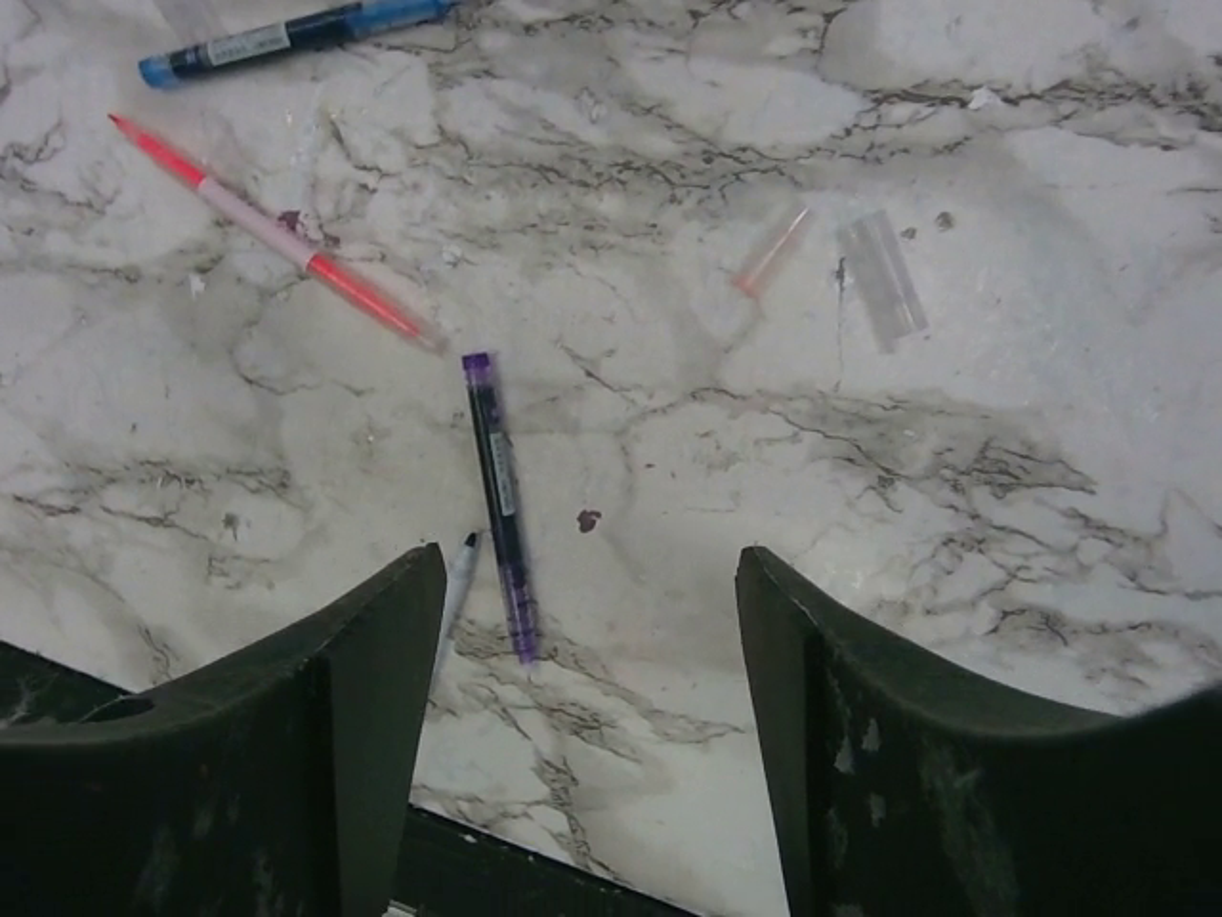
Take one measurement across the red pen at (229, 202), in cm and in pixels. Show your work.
Real size ≈ 14.7 cm
Edge pixels: (110, 120), (443, 351)
Size in pixels = √((443 − 110)² + (351 − 120)²) = 405 px
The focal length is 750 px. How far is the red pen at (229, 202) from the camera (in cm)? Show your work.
Distance = focal length × real size / size in pixels = 750 × 14.7 / 405 = 27.2 cm
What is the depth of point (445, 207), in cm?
26.0
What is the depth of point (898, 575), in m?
0.260
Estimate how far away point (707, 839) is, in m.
0.289
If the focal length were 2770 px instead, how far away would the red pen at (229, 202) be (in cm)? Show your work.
Distance = focal length × real size / size in pixels = 2770 × 14.7 / 405 = 100.5 cm
